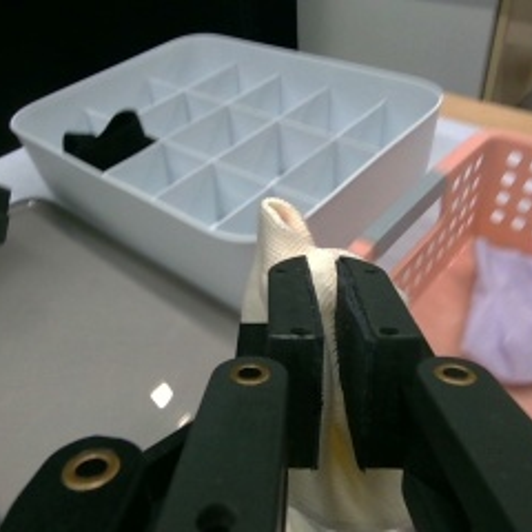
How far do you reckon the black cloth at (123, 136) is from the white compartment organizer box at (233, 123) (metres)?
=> 0.110 metres
